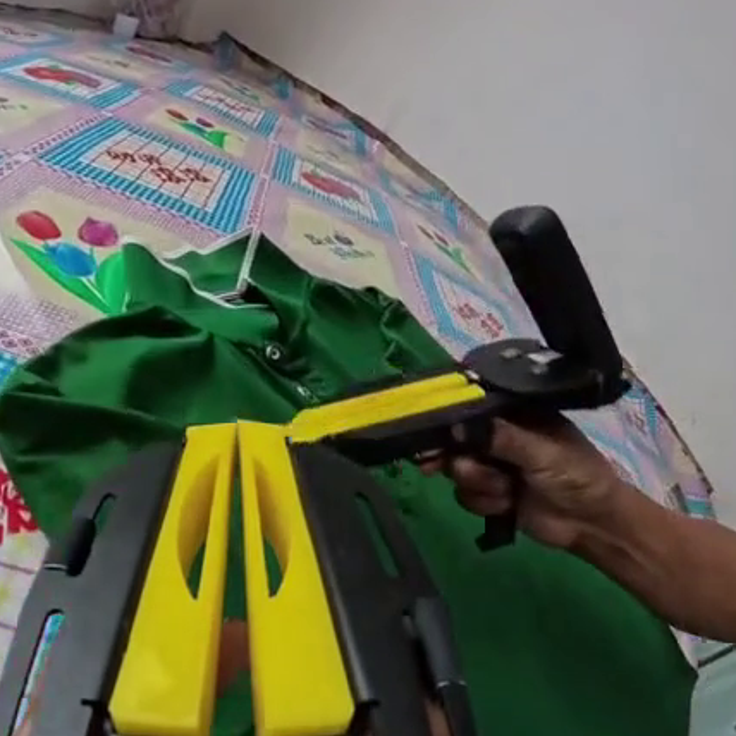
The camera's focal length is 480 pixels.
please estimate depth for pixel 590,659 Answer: 406 mm
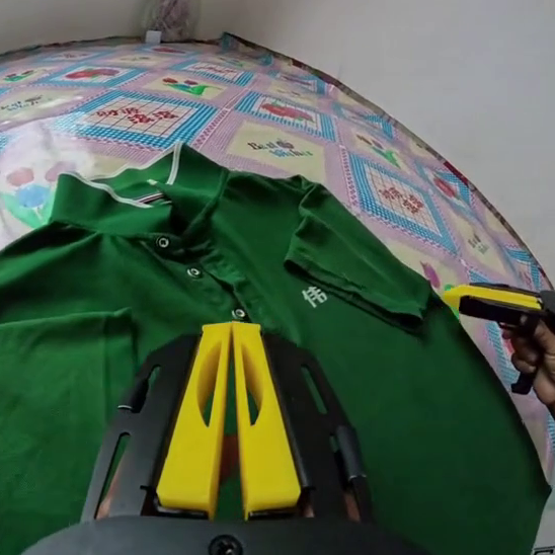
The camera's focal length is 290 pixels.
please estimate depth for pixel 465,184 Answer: 944 mm
